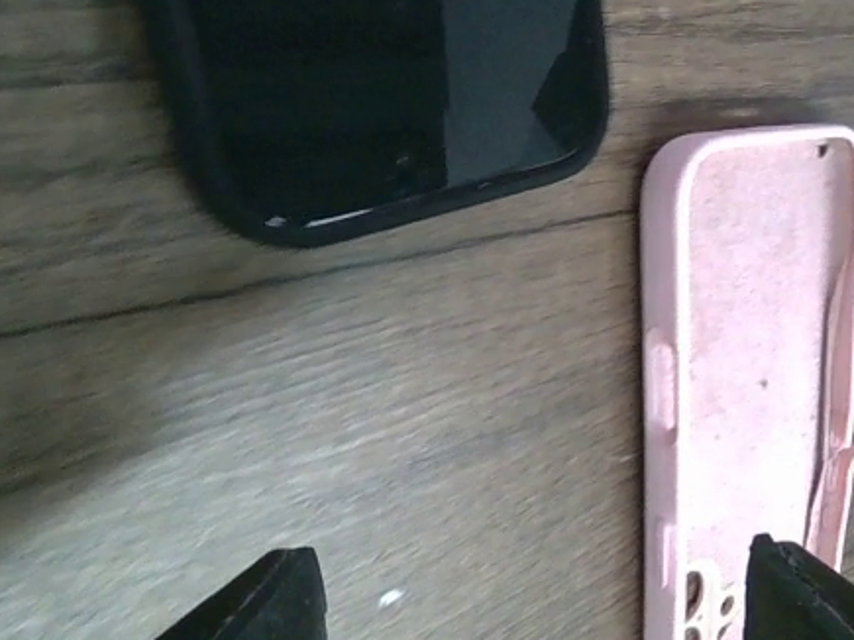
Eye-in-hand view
1. To bring the pink case at (750, 214) to the middle of the view, should the image content be dragged right or left?
left
2. Is it true that the part of the pink case at (750, 214) is anywhere but the left half of the image?
yes
3. If a hook dragged the black phone case at (183, 97) horizontally until it reached the nearer side edge of the picture, would it move right or left?
left
